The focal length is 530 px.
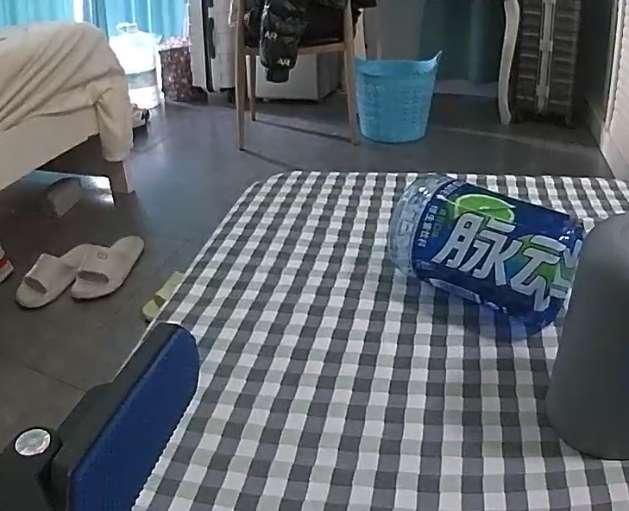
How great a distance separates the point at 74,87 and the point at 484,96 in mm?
1959

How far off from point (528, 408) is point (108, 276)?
118.5cm

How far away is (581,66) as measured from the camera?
2.09m

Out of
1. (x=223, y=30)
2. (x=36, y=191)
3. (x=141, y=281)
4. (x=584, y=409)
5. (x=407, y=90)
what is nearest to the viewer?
(x=584, y=409)

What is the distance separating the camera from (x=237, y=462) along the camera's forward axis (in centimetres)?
23.1

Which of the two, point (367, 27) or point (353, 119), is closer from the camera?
point (353, 119)

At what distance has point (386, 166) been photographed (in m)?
1.87

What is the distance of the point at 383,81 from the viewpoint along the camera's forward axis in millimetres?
1916

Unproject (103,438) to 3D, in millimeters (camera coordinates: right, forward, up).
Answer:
(-35, 78, -30)

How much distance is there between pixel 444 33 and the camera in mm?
2441

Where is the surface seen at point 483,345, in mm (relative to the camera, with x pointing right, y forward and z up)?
(94, 288, -53)

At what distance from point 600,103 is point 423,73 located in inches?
31.46

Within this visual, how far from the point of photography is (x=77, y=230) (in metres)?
1.52

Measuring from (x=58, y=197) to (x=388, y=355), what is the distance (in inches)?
63.71

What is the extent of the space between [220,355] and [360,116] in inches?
75.37

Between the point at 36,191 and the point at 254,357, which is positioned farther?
the point at 36,191

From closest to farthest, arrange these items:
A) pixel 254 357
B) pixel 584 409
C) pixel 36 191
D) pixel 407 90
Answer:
1. pixel 584 409
2. pixel 254 357
3. pixel 36 191
4. pixel 407 90

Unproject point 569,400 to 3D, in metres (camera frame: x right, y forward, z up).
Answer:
(0.110, 0.212, -0.068)

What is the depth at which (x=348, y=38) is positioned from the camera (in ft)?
6.03

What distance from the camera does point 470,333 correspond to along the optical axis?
0.30 metres

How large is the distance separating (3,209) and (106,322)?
0.86 m

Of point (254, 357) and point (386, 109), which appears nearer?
point (254, 357)

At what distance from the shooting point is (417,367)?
279mm
